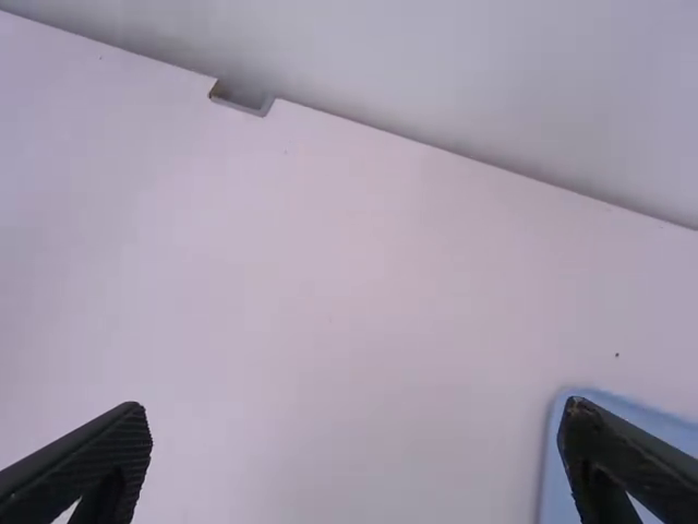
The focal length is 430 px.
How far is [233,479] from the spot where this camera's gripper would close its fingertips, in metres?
0.244

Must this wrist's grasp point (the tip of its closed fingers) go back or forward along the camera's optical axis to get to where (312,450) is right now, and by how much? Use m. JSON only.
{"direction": "forward", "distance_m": 0.214}

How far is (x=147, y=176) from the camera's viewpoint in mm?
390

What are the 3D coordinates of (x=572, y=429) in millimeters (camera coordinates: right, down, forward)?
(47, 34, 89)

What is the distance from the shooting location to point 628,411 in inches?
13.34

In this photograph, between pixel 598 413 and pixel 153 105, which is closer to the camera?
pixel 598 413

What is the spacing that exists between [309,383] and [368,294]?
8.9 centimetres

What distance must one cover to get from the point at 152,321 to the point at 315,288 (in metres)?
0.132

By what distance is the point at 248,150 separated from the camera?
0.414 m

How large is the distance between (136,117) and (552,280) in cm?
42.6

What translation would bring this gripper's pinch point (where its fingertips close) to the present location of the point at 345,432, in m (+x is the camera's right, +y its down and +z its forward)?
(-0.005, 0.088, 0.221)

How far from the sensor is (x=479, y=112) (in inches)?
16.29

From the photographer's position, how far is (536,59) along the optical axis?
0.352 m

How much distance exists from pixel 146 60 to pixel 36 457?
48.8 cm

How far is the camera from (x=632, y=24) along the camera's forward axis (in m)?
0.308

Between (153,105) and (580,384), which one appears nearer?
(580,384)

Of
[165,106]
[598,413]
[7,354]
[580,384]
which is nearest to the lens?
[598,413]

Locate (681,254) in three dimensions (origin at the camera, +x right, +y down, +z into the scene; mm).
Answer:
(326, -12, 417)

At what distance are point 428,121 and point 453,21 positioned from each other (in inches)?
4.28

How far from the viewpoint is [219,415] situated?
1.024ft

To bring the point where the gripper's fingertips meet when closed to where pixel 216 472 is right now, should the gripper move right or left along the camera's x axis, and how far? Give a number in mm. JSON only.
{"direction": "left", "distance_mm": 94}

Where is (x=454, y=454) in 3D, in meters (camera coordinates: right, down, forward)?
(0.077, 0.140, 0.317)

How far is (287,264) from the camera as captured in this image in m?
0.368

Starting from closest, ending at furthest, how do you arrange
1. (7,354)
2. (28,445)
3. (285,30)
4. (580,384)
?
(28,445)
(7,354)
(580,384)
(285,30)

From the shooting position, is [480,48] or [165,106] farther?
[165,106]

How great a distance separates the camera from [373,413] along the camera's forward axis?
32.4 centimetres

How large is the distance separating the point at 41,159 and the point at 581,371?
1.672ft
